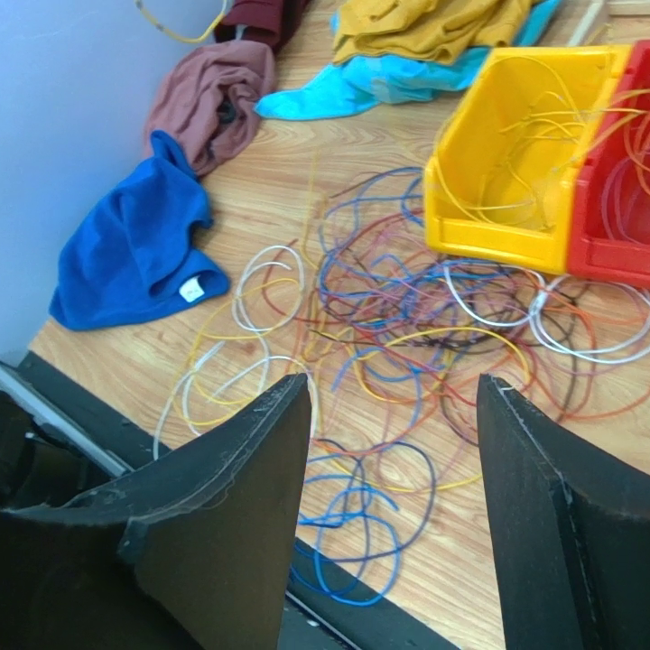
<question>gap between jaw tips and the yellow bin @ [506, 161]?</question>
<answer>41.8 centimeters, roughly.</answer>
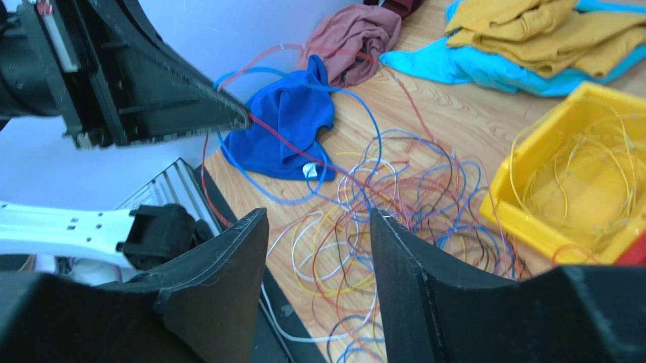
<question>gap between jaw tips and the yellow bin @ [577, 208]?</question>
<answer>35.6 centimeters, roughly.</answer>
